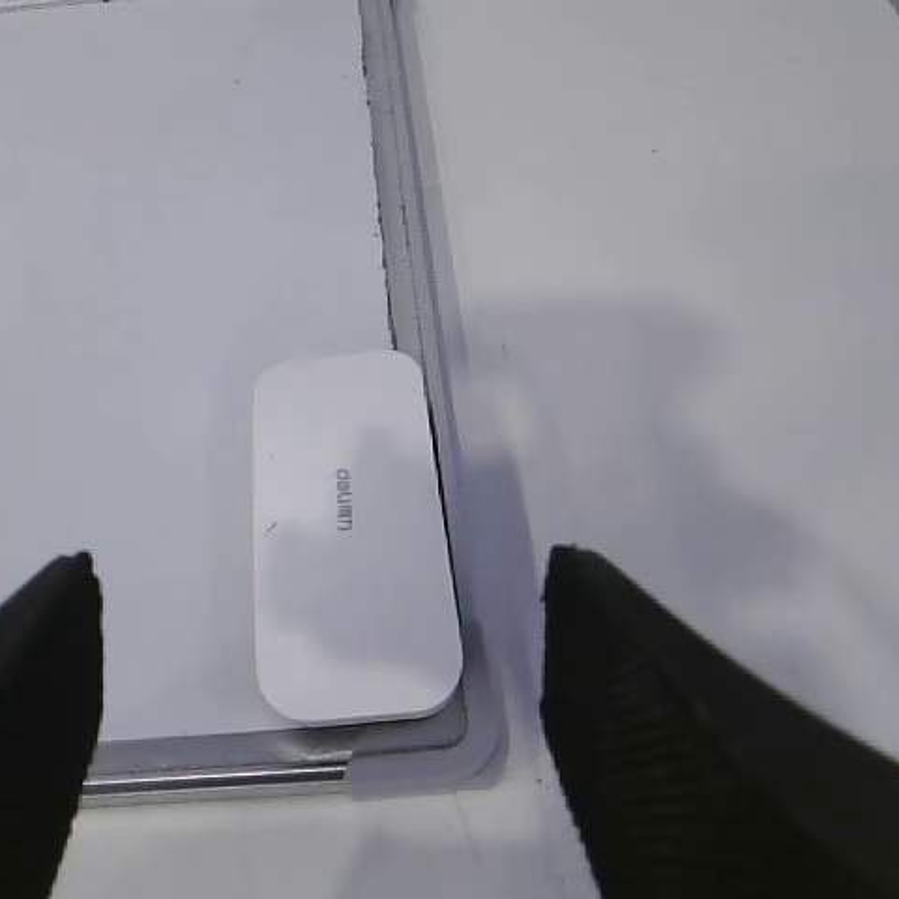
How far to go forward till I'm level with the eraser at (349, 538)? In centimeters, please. around 14.6 centimeters
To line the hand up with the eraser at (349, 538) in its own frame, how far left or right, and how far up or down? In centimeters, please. right 1.2 centimeters and down 8.1 centimeters
